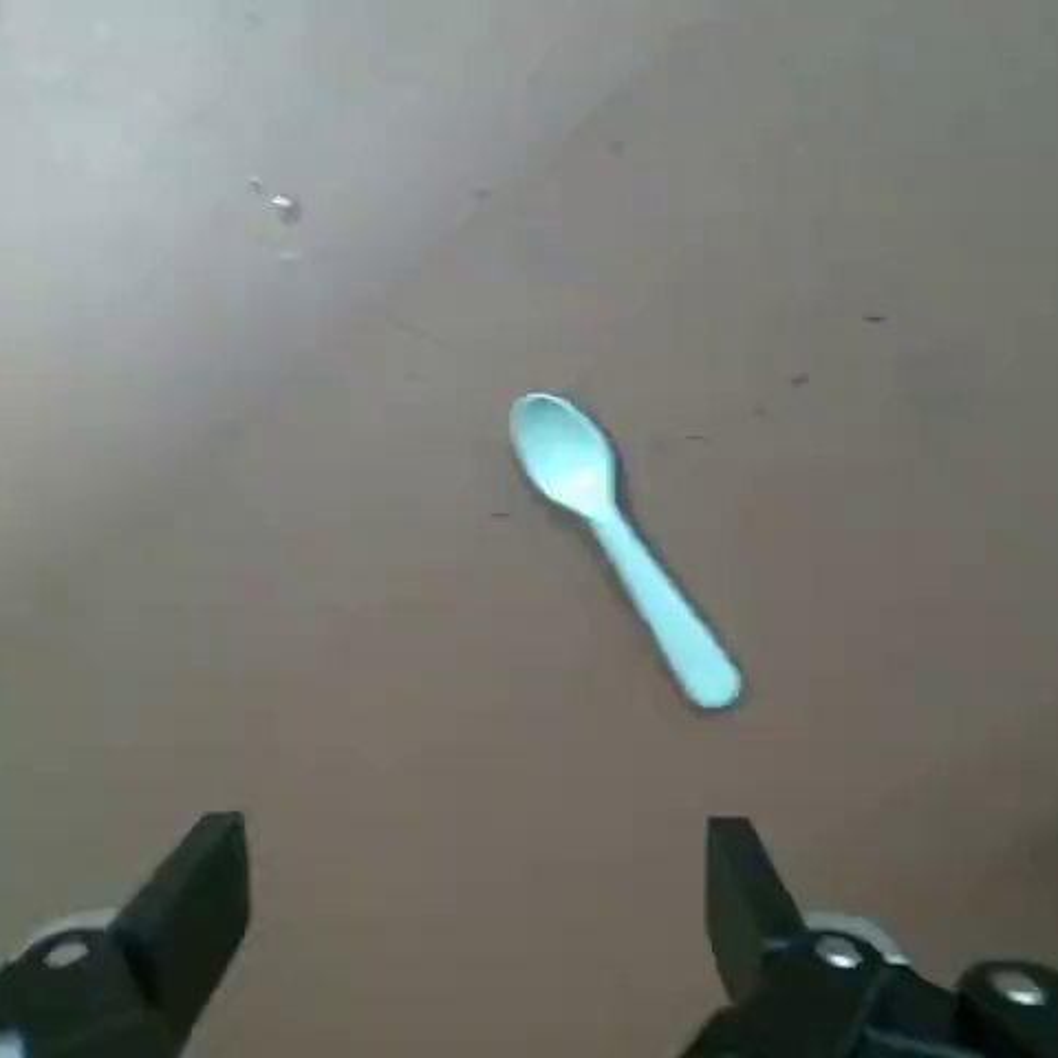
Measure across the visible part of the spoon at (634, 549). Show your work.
Physical span ≈ 15.7 cm
Opposite edges: (523, 397), (740, 694)
Span in pixels = √((740 - 523)² + (694 - 397)²) = 368 px
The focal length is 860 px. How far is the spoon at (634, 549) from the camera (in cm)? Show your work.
Depth = focal length · physical span / span in pixels = 860 · 15.7 / 368 = 36.7 cm
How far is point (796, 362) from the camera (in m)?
0.339
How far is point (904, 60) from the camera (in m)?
0.311
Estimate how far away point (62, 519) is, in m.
0.395
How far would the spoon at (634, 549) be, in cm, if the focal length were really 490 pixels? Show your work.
Depth = focal length · physical span / span in pixels = 490 · 15.7 / 368 = 20.9 cm
